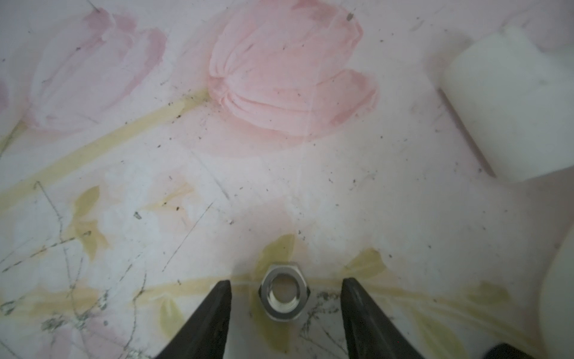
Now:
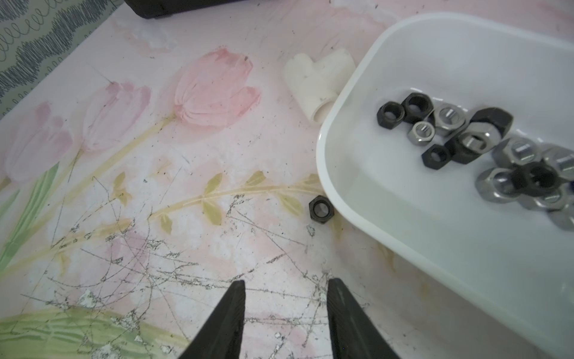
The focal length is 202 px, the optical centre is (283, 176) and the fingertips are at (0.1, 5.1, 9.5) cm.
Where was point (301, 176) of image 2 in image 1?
[462, 282]
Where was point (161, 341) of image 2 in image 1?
out of view
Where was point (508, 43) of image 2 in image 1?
out of view
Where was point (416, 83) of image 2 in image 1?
out of view
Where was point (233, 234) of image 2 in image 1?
out of view
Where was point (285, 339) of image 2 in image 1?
out of view
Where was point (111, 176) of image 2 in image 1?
[71, 190]
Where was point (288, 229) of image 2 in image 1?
out of view
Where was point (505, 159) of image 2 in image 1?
out of view
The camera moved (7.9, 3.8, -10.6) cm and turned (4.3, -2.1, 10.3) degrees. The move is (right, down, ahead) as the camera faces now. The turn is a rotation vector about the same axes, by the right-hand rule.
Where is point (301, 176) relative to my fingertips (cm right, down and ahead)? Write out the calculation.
Match in image 1: (462, 282)
Lens distortion: small
Without the rotation = (462, 282) rotated by (-4.3, 2.1, -10.3) degrees = (502, 269)
Parallax in x = 502 - 301 = 201 px
Pixels from centre = 502 - 283 = 219 px
Depth = (focal length * move right - pixels from centre * move ahead) / parallax = (202 * 7.9 - 219 * (-10.6)) / 201 = (1595.8 - (-2321.4)) / 201 = 3917.2 / 201 = 19.5 cm
Right of the camera = (x - centre x) * depth / focal length = (301 - 283) * 19.5 / 202 = 1.7 cm
Down from the camera = (y - centre y) * depth / focal length = (176 - 176) * 19.5 / 202 = 0.0 cm
From the fingertips = (right, down, depth) - fingertips = (1.7, 0.0, 19.5) - (0.1, 5.1, 9.5) = (1.6, -5.1, 10.0) cm
Between the fingers? no
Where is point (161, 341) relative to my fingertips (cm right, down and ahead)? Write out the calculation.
Match in image 1: out of view, so can't triangulate
Depth: about 17.1 cm
Right of the camera: about -10.4 cm
Down from the camera: about 13.1 cm
From the fingertips = (right, down, depth) - fingertips = (-10.4, 13.1, 17.1) - (0.1, 5.1, 9.5) = (-10.5, 8.0, 7.6) cm
Between the fingers? no
